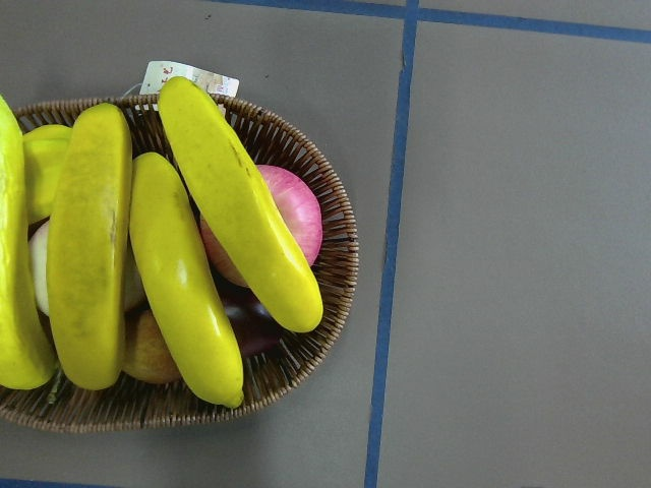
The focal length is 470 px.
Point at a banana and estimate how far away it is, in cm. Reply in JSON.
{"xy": [166, 239], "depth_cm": 27.4}
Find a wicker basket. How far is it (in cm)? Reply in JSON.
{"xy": [129, 406], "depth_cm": 33.1}
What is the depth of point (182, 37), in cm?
36.4
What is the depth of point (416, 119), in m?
0.370
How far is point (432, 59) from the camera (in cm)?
37.0
